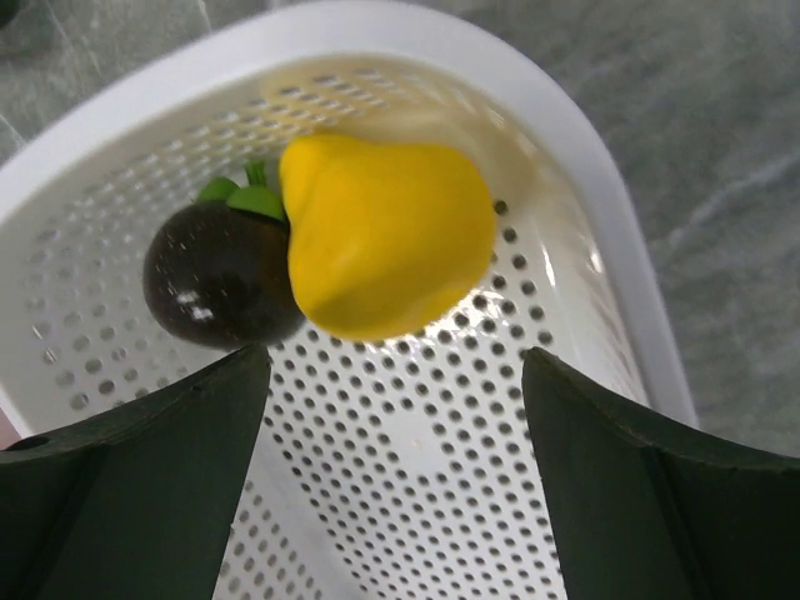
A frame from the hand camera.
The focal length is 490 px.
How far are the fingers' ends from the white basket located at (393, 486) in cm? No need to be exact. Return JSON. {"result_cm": 15}
